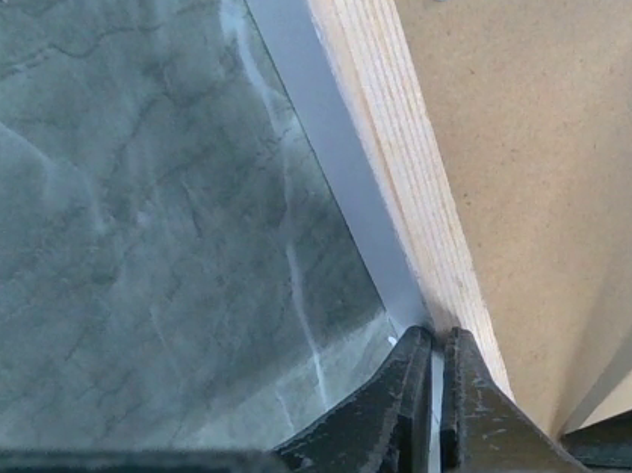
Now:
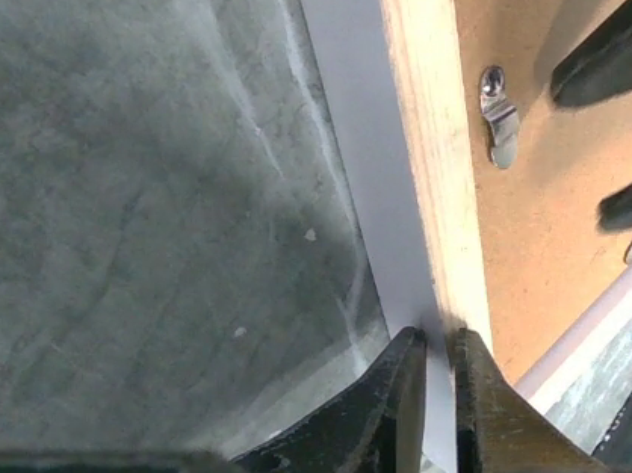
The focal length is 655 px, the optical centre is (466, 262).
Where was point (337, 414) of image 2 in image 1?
on the gripper
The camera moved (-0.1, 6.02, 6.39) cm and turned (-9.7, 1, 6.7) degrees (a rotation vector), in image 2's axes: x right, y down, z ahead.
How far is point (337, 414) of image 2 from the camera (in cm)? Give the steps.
Match in image 1: it moves with the camera, so can't triangulate
Depth ≈ 9.2 cm
